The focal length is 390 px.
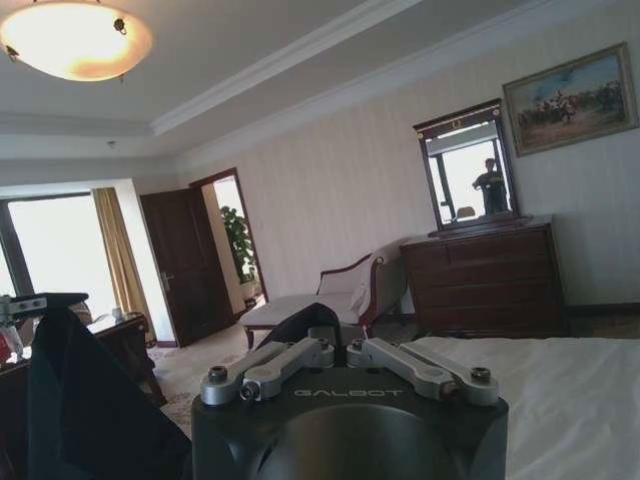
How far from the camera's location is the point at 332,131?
13.320 feet

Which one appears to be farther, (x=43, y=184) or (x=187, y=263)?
(x=187, y=263)

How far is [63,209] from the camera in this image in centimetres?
498.0

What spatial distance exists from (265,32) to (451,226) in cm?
221.1

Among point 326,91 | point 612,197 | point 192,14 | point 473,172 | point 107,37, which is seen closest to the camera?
point 107,37

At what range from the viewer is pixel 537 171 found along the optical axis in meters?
3.159

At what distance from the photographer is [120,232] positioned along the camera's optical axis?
204.31 inches

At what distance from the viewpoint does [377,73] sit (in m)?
3.648

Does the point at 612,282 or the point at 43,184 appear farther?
the point at 43,184

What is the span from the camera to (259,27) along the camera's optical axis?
2.551 metres

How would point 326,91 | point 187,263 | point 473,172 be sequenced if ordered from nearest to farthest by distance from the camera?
1. point 473,172
2. point 326,91
3. point 187,263

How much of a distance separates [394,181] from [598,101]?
1.680 meters

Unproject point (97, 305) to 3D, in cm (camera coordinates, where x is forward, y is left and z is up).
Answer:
(514.4, 295.3, -86.7)

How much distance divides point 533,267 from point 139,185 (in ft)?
14.444

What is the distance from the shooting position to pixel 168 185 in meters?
5.222

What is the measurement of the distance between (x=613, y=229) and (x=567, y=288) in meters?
0.562

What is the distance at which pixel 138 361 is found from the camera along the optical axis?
336.2 centimetres

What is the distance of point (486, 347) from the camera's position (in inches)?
63.79

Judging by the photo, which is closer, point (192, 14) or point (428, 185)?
point (192, 14)

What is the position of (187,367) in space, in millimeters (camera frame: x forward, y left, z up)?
(4113, 1397, -1348)

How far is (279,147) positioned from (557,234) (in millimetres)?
2875

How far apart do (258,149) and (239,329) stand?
2320 mm

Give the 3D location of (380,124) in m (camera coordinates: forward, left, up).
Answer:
(3.773, -0.577, 1.105)
